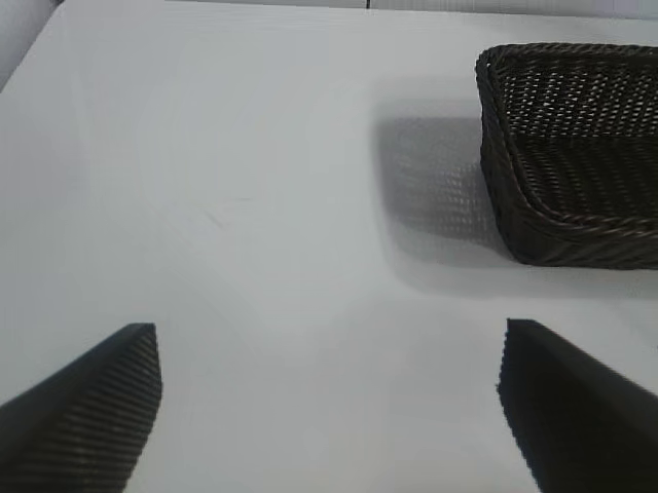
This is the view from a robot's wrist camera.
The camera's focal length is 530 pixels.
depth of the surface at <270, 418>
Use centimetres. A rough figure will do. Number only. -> 30
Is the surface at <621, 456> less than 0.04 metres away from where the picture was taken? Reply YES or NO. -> NO
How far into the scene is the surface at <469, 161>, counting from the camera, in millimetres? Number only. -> 452
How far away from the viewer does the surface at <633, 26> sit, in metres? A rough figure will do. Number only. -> 0.61
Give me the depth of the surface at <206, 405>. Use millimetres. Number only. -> 300
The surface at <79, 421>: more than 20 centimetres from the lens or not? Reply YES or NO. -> NO
